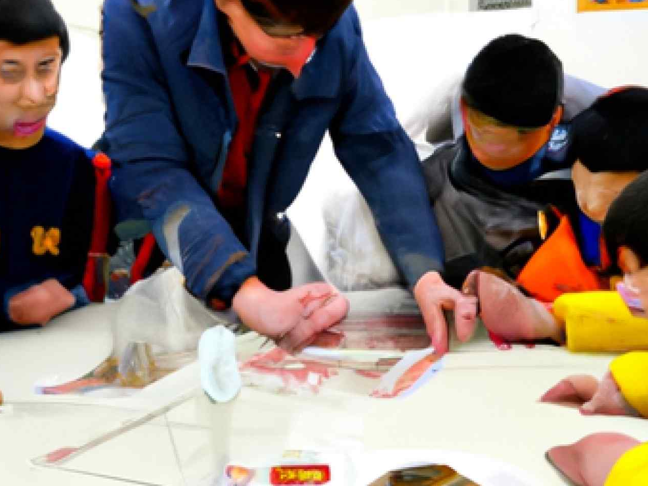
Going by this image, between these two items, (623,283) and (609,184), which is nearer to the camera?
(623,283)

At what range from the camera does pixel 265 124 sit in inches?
35.0

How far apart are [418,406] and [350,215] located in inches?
17.4

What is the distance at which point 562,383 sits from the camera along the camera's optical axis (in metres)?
0.63

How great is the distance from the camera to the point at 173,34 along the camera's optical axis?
806mm

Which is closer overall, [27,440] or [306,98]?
[27,440]

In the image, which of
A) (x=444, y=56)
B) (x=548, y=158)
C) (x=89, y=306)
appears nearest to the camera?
(x=548, y=158)

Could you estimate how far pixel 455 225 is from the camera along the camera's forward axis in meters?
0.95

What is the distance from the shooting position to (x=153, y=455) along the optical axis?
0.55 m

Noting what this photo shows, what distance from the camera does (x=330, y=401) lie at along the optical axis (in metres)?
0.65

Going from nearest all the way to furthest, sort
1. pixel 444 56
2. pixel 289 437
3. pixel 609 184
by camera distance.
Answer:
pixel 289 437
pixel 609 184
pixel 444 56

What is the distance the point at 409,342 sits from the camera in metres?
0.82

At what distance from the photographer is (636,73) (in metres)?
1.31

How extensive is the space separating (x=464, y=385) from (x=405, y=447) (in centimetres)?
15

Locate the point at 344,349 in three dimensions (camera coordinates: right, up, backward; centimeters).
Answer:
(2, -12, -79)

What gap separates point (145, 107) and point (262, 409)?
38 centimetres

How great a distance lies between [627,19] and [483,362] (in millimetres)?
867

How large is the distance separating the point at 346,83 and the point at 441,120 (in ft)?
0.66

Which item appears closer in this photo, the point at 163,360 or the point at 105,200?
the point at 163,360

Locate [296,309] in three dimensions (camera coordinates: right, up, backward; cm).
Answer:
(-3, -7, -80)

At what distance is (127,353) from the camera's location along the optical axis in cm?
78

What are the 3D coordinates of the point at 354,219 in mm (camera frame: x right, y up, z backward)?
(44, 33, -1024)

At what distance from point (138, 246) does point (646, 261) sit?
752 millimetres
